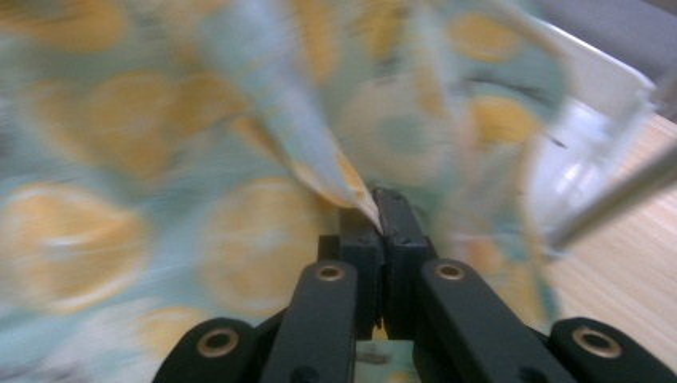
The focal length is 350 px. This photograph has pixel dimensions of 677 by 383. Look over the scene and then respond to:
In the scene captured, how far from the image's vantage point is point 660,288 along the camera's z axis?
9.89 inches

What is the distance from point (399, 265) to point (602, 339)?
0.120 feet

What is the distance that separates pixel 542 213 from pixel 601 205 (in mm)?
87

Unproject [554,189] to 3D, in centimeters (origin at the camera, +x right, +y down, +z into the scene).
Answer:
(15.0, -0.2, 23.9)

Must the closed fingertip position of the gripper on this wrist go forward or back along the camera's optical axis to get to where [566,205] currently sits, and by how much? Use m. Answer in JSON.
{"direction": "forward", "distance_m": 0.119}

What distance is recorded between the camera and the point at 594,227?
151 millimetres

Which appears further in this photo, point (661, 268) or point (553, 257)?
point (661, 268)

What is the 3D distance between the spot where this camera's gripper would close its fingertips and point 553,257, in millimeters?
122

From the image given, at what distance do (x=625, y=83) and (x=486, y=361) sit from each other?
0.320 m

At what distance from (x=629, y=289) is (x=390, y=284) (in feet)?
0.878

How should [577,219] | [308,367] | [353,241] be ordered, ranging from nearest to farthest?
[308,367]
[353,241]
[577,219]

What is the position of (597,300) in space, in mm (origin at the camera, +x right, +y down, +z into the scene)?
(183, 77, 241)

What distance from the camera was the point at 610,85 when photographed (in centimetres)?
27.9

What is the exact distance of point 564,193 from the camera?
237 millimetres

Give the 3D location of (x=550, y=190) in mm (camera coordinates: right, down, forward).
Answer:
(146, 0, 238)

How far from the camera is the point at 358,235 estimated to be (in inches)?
3.15

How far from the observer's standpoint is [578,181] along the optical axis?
0.245 m

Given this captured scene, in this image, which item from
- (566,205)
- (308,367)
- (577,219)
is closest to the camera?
(308,367)

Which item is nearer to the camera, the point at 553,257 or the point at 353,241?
the point at 353,241

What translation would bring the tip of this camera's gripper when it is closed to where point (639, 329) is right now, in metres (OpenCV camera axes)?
(0.195, 0.087, 0.121)

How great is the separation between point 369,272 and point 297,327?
26mm

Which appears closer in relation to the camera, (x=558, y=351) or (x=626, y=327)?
(x=558, y=351)

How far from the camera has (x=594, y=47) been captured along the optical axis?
0.914 feet

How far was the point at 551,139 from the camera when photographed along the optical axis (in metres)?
0.266

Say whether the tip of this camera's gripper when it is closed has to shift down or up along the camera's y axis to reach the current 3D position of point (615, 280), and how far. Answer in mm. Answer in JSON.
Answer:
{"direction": "down", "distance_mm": 59}

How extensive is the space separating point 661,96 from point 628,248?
11.4cm

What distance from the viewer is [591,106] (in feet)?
0.954
